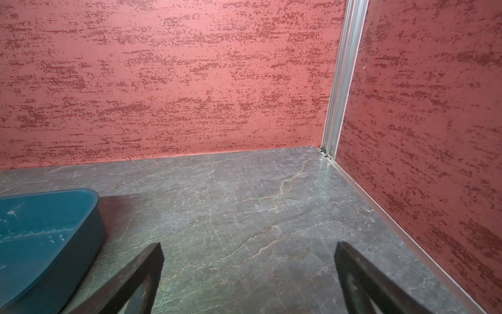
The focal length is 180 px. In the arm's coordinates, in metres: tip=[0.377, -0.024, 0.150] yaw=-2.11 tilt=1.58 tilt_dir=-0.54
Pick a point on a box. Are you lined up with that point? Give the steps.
Box: at (41, 230)
Spot straight below the gripper: below the picture
Offset right in the picture ≈ -0.338 m
Offset up in the picture ≈ 0.134 m
Picture right, in the arm's axes = (cos(yaw), sin(yaw)) = (cos(-2.11), sin(-2.11)) = (-0.513, -0.858)
Picture up, in the arm's axes = (-sin(yaw), cos(yaw)) = (0.858, -0.513)
Move = offset right · picture right + offset up · picture up = -0.338 · (-0.513, -0.858) + 0.134 · (0.858, -0.513) = (0.288, 0.221) m
Goal = tip + move = (0.377, -0.024) + (0.288, 0.221) = (0.665, 0.197) m
Length of the move = √(0.288² + 0.221²) = 0.363 m
Lined up (within 0.02 m)? 0.363 ≥ 0.02, so no
